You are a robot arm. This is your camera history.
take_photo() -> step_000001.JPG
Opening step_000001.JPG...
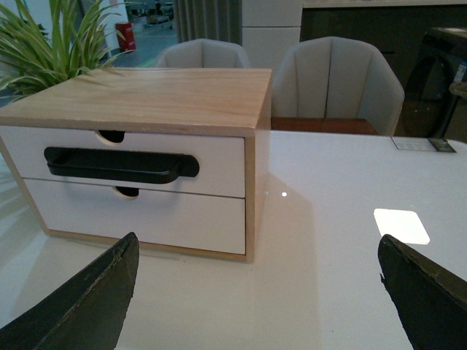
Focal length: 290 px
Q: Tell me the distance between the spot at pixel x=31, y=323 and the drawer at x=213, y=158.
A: 27.3 cm.
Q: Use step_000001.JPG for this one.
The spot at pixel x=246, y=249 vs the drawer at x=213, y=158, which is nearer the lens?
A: The drawer at x=213, y=158.
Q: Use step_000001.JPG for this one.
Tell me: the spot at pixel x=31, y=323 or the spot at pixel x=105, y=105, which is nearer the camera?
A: The spot at pixel x=31, y=323.
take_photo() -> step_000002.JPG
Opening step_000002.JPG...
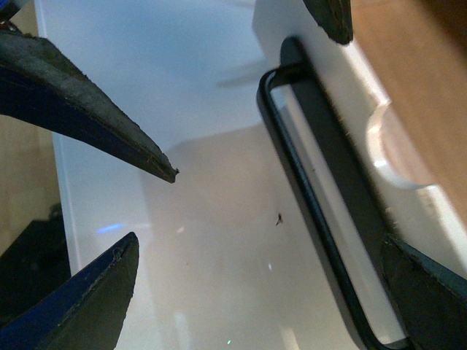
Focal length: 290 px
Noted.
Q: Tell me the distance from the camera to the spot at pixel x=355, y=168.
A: 14.7 cm.
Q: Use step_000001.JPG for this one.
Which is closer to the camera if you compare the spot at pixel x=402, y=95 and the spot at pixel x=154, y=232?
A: The spot at pixel x=154, y=232.
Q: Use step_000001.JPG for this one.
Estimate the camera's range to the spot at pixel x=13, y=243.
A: 47.0 cm.
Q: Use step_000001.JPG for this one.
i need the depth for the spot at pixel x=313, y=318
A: 35.8 cm.
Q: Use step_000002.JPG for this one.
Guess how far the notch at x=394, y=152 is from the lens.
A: 20.5 cm.
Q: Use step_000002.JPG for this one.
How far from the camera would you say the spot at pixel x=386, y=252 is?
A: 9.7 cm.
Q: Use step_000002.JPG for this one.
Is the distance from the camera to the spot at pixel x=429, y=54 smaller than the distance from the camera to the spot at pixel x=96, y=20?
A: Yes.
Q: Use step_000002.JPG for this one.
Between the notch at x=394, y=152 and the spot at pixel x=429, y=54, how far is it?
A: 10.6 cm.
